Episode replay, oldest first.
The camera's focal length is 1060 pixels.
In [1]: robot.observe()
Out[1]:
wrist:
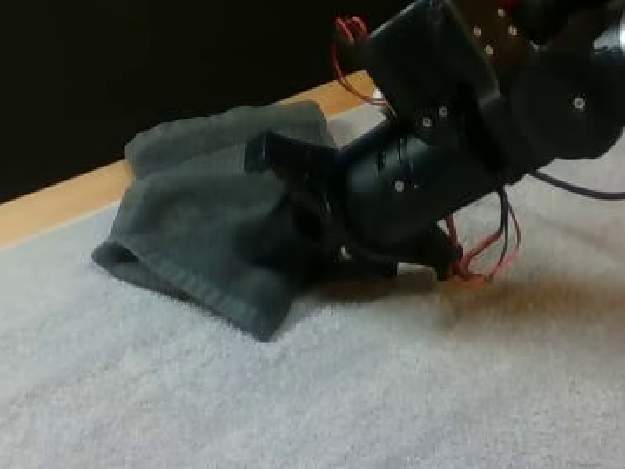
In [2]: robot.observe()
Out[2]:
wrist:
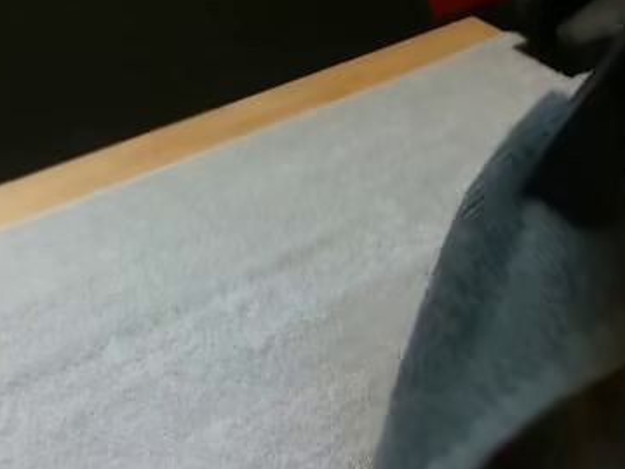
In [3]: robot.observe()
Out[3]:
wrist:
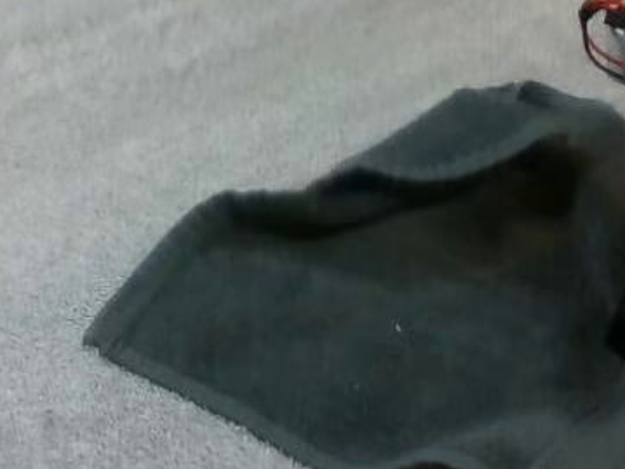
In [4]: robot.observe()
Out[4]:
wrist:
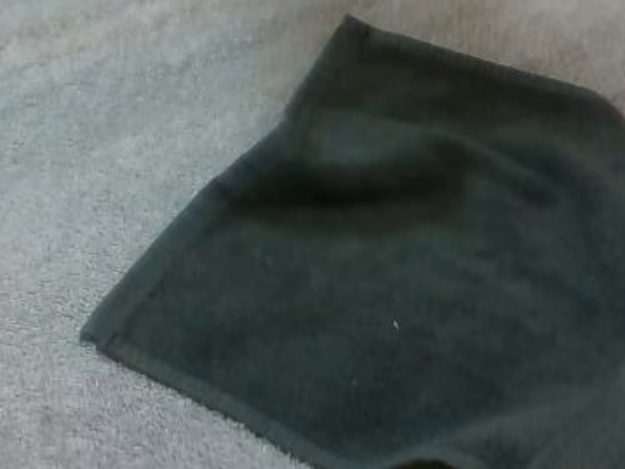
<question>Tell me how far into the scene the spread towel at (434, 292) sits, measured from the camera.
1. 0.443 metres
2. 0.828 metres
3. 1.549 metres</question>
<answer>1.</answer>
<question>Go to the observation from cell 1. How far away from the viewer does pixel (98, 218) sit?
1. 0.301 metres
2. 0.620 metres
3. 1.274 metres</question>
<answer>2.</answer>
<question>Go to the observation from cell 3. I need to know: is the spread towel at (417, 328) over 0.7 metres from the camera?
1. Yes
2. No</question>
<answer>2.</answer>
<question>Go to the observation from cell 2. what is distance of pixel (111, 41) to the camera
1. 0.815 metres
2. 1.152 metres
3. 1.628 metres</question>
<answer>1.</answer>
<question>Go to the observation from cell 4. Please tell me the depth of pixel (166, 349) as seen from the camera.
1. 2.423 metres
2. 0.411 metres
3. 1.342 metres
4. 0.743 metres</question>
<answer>2.</answer>
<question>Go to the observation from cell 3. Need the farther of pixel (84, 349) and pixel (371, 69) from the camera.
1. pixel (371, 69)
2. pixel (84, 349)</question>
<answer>1.</answer>
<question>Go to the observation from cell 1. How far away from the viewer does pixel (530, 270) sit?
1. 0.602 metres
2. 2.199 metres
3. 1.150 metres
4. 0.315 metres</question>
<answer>1.</answer>
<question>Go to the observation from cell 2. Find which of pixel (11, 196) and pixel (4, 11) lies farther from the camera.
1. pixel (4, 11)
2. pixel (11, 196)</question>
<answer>1.</answer>
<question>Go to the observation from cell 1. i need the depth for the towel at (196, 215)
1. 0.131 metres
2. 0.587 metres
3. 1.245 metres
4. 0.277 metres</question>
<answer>2.</answer>
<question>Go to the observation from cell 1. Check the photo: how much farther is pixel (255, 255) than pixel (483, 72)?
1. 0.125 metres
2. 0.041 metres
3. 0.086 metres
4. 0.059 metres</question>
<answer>1.</answer>
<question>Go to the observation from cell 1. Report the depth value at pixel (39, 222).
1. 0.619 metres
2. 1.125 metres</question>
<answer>1.</answer>
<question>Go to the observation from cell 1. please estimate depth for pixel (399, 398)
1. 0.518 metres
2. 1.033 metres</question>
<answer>1.</answer>
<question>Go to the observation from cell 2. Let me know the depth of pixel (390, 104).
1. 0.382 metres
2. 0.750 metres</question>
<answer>2.</answer>
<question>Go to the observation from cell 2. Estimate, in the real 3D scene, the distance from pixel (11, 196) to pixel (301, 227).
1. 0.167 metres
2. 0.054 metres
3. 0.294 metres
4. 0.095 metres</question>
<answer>1.</answer>
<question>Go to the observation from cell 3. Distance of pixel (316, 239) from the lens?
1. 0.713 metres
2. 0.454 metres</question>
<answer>2.</answer>
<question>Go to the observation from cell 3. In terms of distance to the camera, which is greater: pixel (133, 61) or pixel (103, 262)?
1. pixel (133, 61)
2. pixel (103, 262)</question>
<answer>1.</answer>
